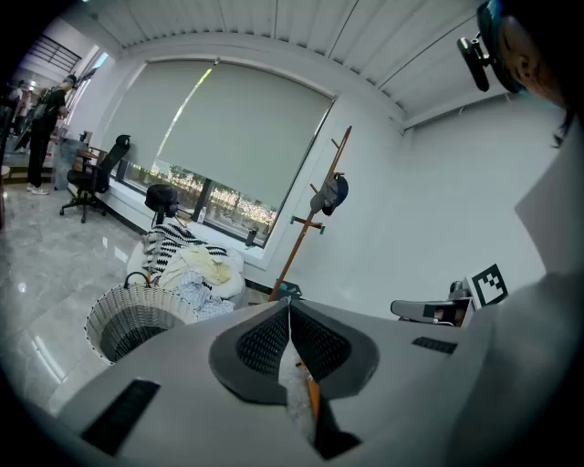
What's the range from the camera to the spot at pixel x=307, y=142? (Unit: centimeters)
Approx. 140.0 cm.
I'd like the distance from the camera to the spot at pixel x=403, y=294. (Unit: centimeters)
Approx. 100.5 cm.
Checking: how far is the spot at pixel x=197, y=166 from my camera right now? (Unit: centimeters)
Approx. 129.9 cm.
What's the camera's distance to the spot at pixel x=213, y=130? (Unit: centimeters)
Approx. 123.9 cm.
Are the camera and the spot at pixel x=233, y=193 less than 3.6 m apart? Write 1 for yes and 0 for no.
1
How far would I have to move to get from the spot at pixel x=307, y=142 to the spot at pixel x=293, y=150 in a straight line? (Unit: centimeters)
Approx. 19.0 cm.
